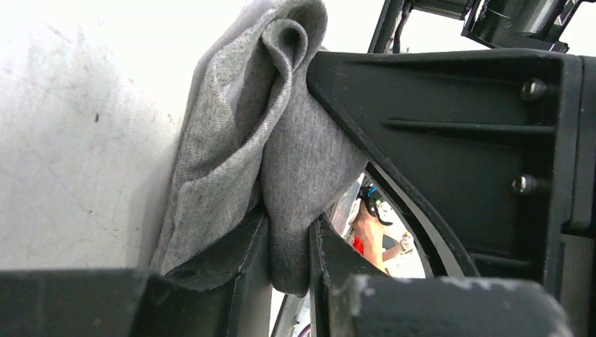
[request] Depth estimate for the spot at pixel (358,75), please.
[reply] 5in.
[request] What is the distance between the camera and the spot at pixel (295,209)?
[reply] 5in.
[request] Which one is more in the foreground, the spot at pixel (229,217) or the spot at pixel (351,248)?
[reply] The spot at pixel (351,248).
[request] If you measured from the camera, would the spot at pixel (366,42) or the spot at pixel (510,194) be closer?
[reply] The spot at pixel (510,194).
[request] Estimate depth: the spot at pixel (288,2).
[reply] 4in.
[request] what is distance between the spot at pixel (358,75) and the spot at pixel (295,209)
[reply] 2in.
